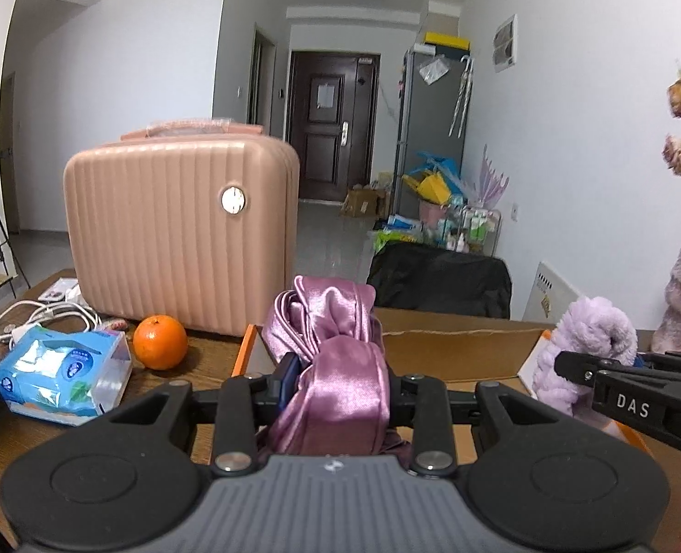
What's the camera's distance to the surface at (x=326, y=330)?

The surface at (x=326, y=330) sits 14.8 cm from the camera.

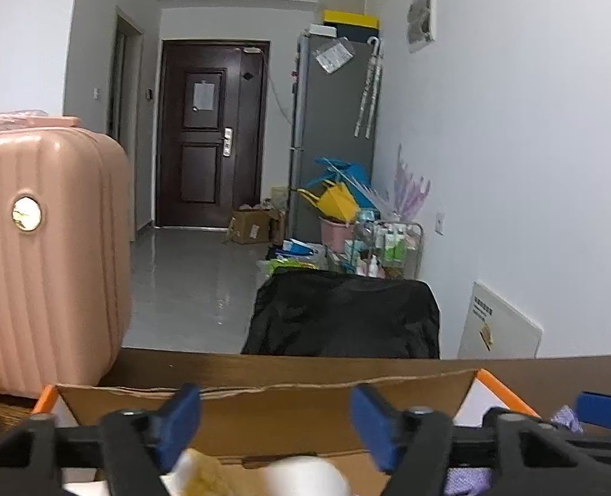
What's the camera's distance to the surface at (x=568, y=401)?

The surface at (x=568, y=401) sits 39.0 cm from the camera.

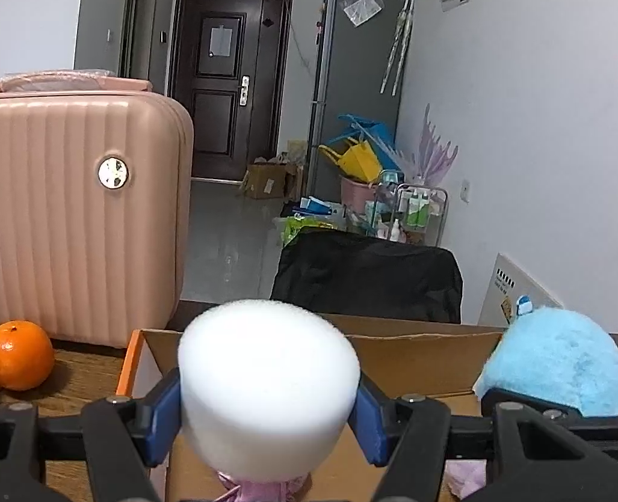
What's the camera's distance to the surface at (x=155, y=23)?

The surface at (x=155, y=23) sits 352.4 cm from the camera.

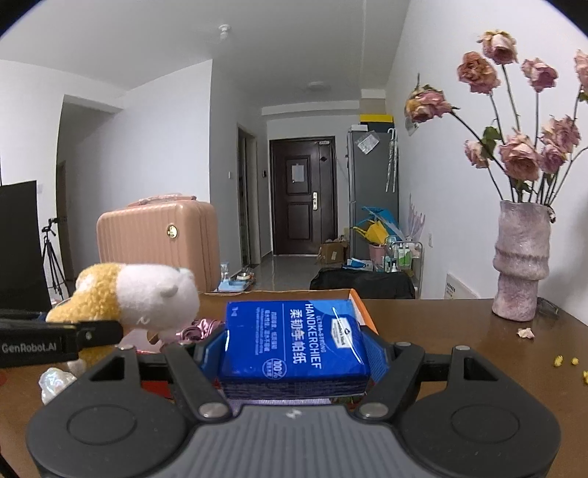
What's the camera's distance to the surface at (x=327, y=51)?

The surface at (x=327, y=51) sits 231.7 cm from the camera.

